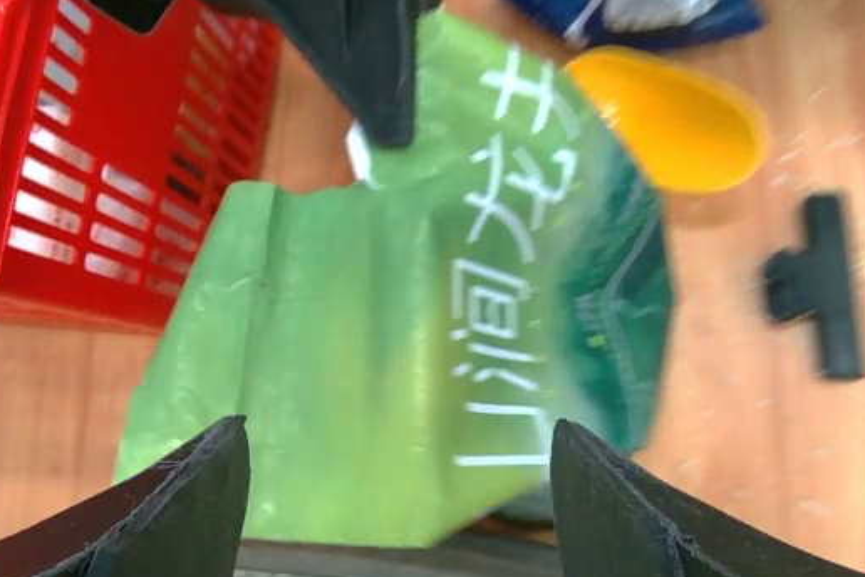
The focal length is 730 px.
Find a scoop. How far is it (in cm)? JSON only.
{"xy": [691, 126], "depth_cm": 40.1}
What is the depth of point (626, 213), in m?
0.29
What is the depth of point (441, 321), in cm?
24.4
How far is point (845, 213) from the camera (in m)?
0.39
